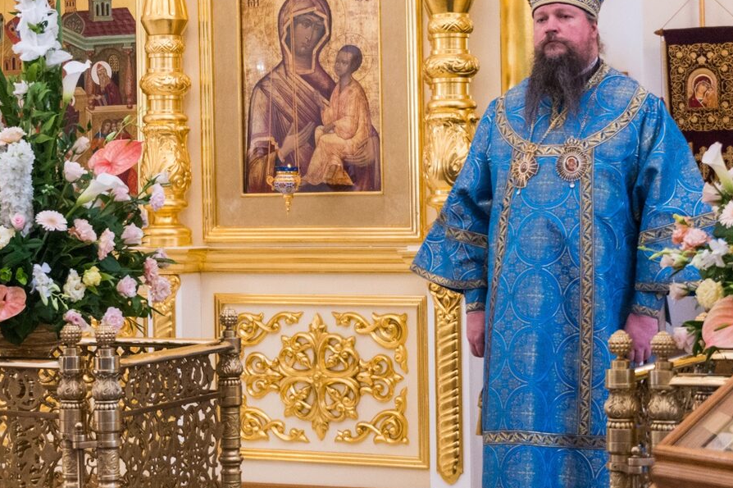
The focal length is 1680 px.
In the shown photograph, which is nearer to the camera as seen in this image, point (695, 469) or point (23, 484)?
point (695, 469)

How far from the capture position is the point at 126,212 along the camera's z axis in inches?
197

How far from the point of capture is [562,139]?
213 inches

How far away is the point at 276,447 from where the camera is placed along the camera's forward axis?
7442mm

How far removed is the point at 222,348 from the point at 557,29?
4.86ft

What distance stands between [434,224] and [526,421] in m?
0.78

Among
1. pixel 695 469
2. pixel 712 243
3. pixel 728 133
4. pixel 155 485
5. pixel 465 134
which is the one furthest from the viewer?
pixel 728 133

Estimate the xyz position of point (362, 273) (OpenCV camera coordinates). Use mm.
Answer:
(-15, 126, 7223)

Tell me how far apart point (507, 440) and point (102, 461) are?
1.44m

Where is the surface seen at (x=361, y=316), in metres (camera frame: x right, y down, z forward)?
(-0.02, 0.31, 7.24)

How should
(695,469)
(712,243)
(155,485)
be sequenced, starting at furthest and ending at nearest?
(155,485), (712,243), (695,469)

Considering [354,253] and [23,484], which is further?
[354,253]

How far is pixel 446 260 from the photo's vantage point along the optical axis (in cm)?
560

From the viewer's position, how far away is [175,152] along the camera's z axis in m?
7.56

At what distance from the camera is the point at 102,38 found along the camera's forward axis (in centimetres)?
782

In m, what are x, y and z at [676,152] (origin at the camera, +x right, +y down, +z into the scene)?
(0.98, -0.29, 5.30)

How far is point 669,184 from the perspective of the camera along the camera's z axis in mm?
5253

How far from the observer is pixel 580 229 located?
5345 millimetres

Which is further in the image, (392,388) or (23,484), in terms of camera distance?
(392,388)

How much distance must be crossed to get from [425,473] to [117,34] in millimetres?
2473

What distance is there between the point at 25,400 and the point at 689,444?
2.64 metres

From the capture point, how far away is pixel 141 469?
458 cm

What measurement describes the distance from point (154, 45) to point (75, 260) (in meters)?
2.85
